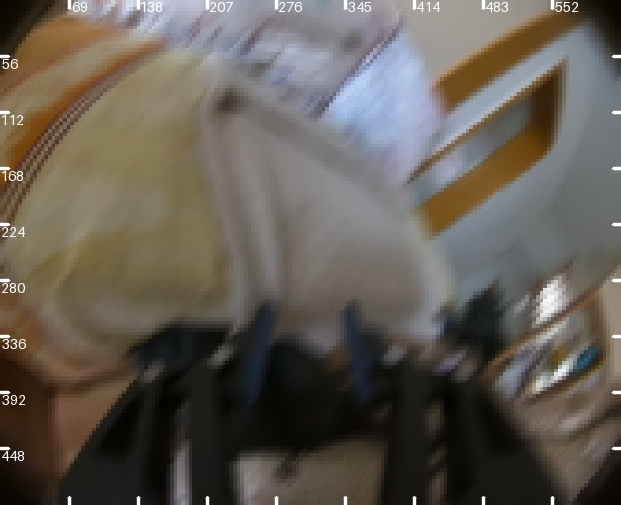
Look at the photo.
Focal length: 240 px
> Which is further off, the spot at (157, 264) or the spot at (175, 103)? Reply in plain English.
The spot at (175, 103) is the more distant one.
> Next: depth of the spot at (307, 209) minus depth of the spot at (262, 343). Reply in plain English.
My estimate is 0.103 metres.
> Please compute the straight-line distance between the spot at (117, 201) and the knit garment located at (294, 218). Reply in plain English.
Roughly 0.120 metres.
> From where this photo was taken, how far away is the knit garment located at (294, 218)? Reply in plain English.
Roughly 0.173 metres.
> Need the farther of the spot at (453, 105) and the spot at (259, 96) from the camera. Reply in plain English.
Looks like the spot at (453, 105).
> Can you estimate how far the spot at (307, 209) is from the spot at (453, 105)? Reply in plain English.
0.948 metres
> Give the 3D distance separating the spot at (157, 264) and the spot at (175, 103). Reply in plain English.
Close to 0.149 metres.
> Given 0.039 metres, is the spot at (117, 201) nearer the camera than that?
No
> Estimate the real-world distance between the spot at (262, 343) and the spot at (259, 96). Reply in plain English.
0.285 metres or so.
